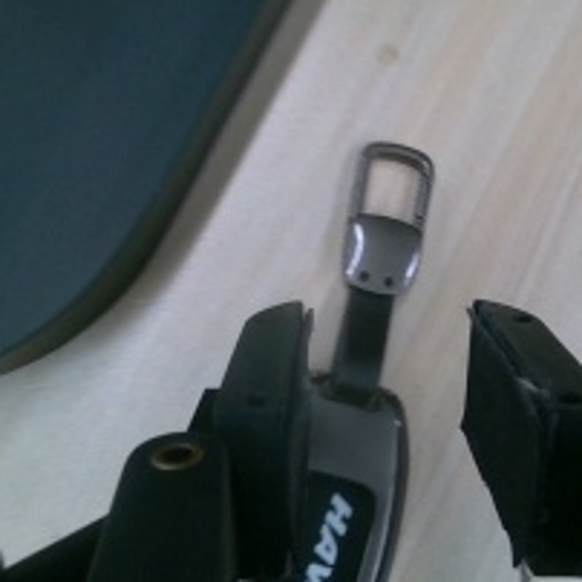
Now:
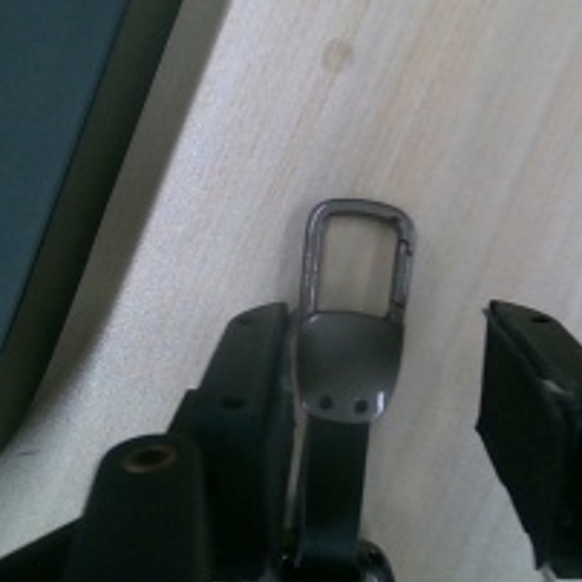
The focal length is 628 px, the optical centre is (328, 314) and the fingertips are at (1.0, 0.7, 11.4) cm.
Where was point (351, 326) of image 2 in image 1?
[386, 229]
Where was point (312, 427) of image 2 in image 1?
[351, 297]
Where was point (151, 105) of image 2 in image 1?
[258, 74]
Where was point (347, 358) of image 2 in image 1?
[381, 249]
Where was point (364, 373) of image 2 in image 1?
[393, 259]
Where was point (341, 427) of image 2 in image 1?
[373, 297]
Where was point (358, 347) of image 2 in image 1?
[390, 242]
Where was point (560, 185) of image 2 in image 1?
[536, 155]
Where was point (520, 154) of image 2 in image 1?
[509, 130]
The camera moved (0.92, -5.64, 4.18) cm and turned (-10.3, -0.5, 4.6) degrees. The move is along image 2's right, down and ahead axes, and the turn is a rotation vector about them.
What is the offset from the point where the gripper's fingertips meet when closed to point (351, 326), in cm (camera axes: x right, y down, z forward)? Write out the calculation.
In image 1: (386, 229)
Lens distortion: small
With the camera's turn undone = (386, 229) rotated by (10.3, 0.5, -4.6) degrees = (382, 105)
Parallax in y = 105 - 326 = -221 px
Pixels from centre = 105 - 314 = -209 px
Depth = (focal length * move down - pixels from centre * move ahead) / parallax = (628 * (-5.64) - (-209) * 4.18) / (-221) = (-3541.92 - (-873.62)) / (-221) = -2668.3 / (-221) = 12.1 cm
Right of the camera = (x - centre x) * depth / focal length = (351 - 328) * 12.1 / 628 = 0.4 cm
Down from the camera = (y - centre y) * depth / focal length = (326 - 314) * 12.1 / 628 = 0.2 cm
Offset = (right, down, depth) - fingertips = (0.4, 0.2, 12.1) - (1.0, 0.7, 11.4) = (-0.6, -0.5, 0.7) cm
If I closed now, would that point be between the fingertips? maybe
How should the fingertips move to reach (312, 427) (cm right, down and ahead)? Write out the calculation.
In image 1: (351, 297)
Lens distortion: small
With the camera's turn undone = (351, 297) rotated by (10.3, 0.5, -4.6) degrees = (351, 180)
Parallax in y = 180 - 427 = -247 px
Pixels from centre = 180 - 314 = -134 px
Depth = (focal length * move down - pixels from centre * move ahead) / parallax = (628 * (-5.64) - (-134) * 4.18) / (-247) = (-3541.92 - (-560.12)) / (-247) = -2981.8 / (-247) = 12.1 cm
Right of the camera = (x - centre x) * depth / focal length = (312 - 328) * 12.1 / 628 = -0.3 cm
Down from the camera = (y - centre y) * depth / focal length = (427 - 314) * 12.1 / 628 = 2.2 cm
Offset = (right, down, depth) - fingertips = (-0.3, 2.2, 12.1) - (1.0, 0.7, 11.4) = (-1.3, 1.5, 0.7) cm
If I closed now, would that point be between the fingertips? maybe
